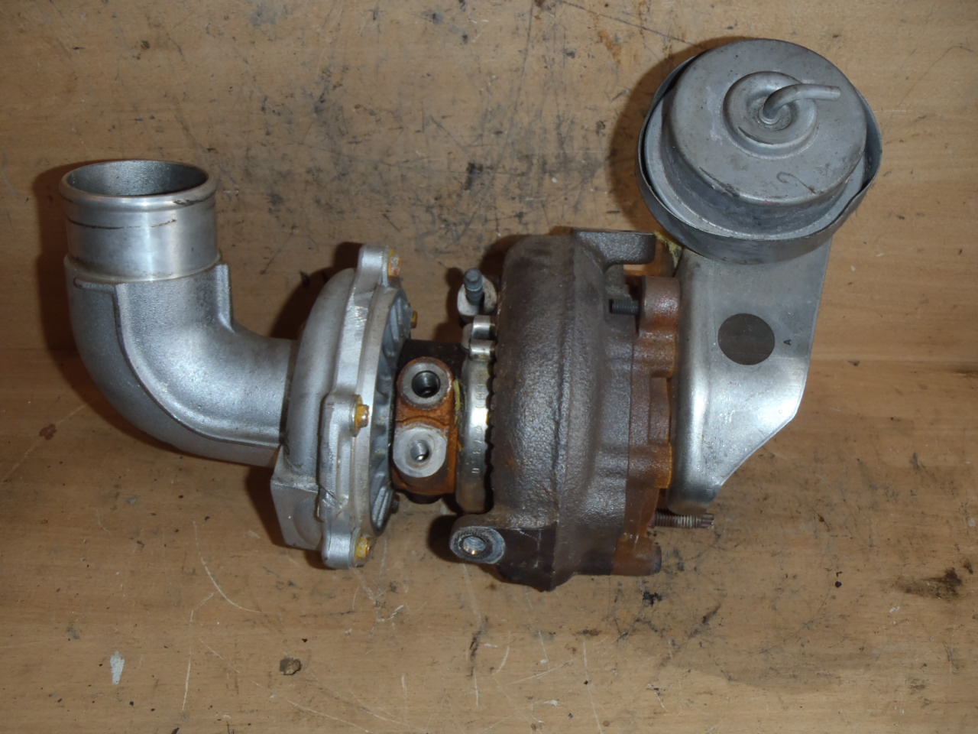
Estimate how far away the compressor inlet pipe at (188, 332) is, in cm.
43.4
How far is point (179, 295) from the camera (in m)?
0.405
